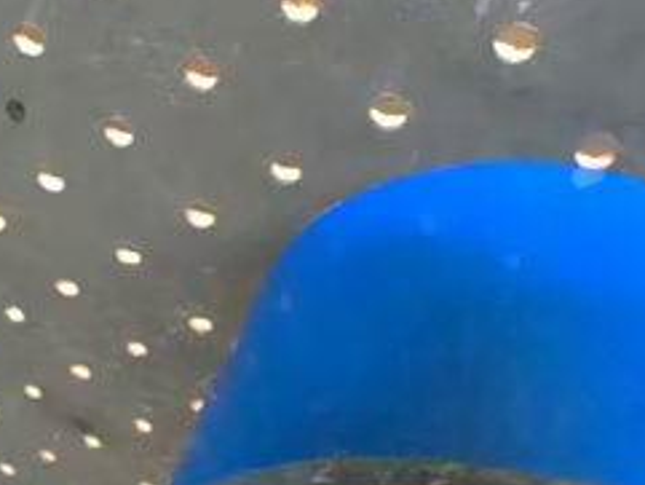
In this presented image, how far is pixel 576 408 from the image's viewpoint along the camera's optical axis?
0.268 ft

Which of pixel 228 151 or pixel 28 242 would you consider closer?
pixel 228 151

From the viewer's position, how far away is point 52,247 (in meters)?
0.152

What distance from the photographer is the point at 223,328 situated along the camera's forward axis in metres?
0.155

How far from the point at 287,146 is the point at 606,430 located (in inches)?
2.38

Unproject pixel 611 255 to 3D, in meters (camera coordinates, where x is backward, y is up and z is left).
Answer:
(-0.100, -0.001, -0.031)

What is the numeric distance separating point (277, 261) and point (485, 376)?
53 mm

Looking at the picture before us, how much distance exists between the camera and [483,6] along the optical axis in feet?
0.338

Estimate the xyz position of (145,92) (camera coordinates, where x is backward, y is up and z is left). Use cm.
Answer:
(-12.3, 2.1, 2.5)

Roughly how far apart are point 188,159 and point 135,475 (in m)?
0.101

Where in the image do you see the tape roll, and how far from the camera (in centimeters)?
(539, 355), 8.7 centimeters

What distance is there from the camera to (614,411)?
0.082m

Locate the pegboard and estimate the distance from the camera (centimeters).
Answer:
(33, 87), 12.7 centimeters

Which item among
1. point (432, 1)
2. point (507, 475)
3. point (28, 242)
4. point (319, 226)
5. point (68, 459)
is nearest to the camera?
point (507, 475)

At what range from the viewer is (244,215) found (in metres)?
0.135

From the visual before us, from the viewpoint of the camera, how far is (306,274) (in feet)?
0.377

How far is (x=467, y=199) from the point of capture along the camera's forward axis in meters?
0.111

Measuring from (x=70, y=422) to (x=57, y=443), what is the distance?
12 mm

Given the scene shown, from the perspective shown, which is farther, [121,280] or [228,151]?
[121,280]
